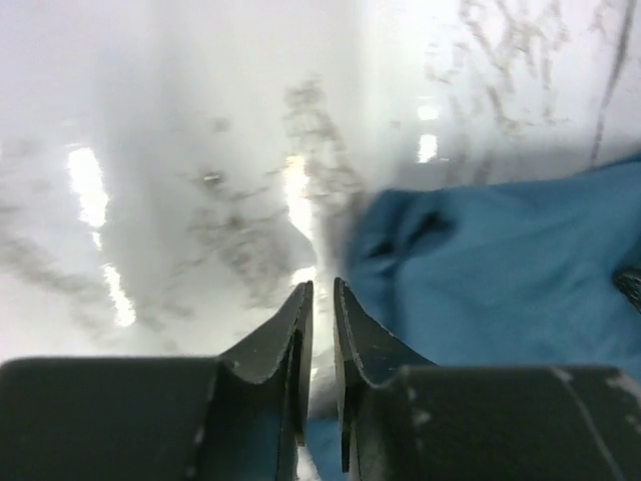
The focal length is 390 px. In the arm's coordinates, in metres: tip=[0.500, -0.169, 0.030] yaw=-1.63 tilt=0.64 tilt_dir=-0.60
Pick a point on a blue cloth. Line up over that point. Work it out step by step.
Blue cloth: pixel (484, 276)
Where the gripper would land: (309, 276)
Error right in the picture: about 0.079 m
Error up in the picture: about -0.006 m
Picture right, in the arm's axes = (cos(yaw), sin(yaw)) = (cos(-1.63), sin(-1.63)) = (-0.059, -0.998)
Picture up, in the arm's axes = (-sin(yaw), cos(yaw)) = (0.998, -0.059)
Move = error right * picture right + error up * picture up = 0.079 * (-0.059, -0.998) + (-0.006) * (0.998, -0.059) = (-0.011, -0.078) m
New position = tip + move = (0.500, -0.169) + (-0.011, -0.078) = (0.489, -0.247) m
Length of the move = sqrt((-0.011)^2 + (-0.078)^2) = 0.079 m
Already lined up (within 0.02 m)? 0.079 >= 0.02, so no
